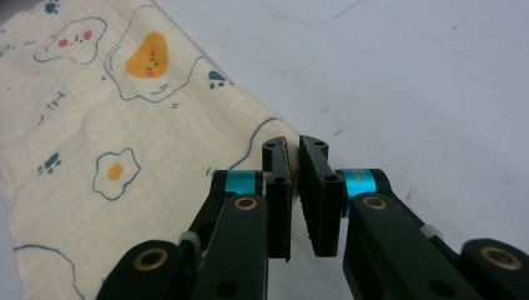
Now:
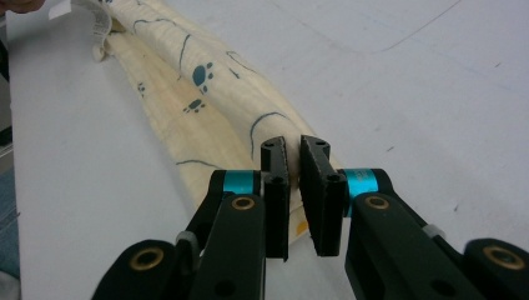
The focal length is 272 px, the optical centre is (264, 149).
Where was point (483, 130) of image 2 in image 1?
[438, 104]
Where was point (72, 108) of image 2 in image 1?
out of view
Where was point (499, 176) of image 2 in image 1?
[454, 156]
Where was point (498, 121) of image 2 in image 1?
[454, 93]
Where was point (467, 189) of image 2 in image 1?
[420, 173]
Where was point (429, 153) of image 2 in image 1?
[380, 134]
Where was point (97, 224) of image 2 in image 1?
[16, 243]
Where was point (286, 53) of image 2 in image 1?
[226, 27]
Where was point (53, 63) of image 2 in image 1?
out of view
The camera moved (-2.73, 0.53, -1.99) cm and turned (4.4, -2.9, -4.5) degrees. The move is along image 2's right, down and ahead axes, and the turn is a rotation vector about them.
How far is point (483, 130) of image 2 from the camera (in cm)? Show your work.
Match in image 1: (438, 104)
Lens distortion: small
With the camera's turn undone = (438, 104) rotated by (-4.4, 2.9, 4.5) degrees = (459, 139)
Shift in x = 459 − 483 = -24 px
Pixels from centre = 459 − 264 = 195 px
Depth = (focal length × move right − pixels from centre × move ahead) ÷ shift = (272 × (-2.73) − 195 × (-1.99)) ÷ (-24) = (-742.56 − (-388.05)) ÷ (-24) = -354.51 ÷ (-24) = 14.8 cm
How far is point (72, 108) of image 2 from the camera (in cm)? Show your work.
Match in image 1: out of view, so can't triangulate
Depth ≈ 24.2 cm
